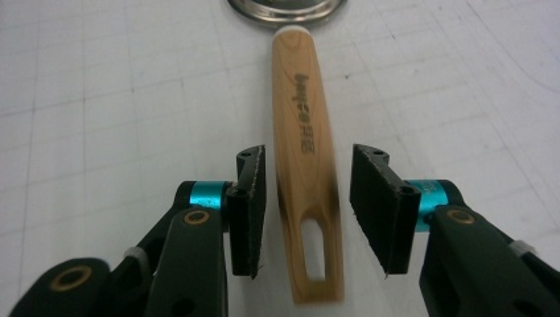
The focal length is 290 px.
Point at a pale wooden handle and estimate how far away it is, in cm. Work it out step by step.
Location: (305, 173)
Opposite edges: (277, 167), (333, 161)
Apparent size = √((333 − 277)² + (167 − 161)²) = 56 px
True size ≈ 1.8 cm
Depth = focal length × true size / apparent size = 290 × 1.8 / 56 = 9.3 cm
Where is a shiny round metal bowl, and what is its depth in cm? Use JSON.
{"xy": [275, 13], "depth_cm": 16.4}
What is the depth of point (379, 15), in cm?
16.7
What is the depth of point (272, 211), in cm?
10.9
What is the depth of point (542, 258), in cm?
11.6
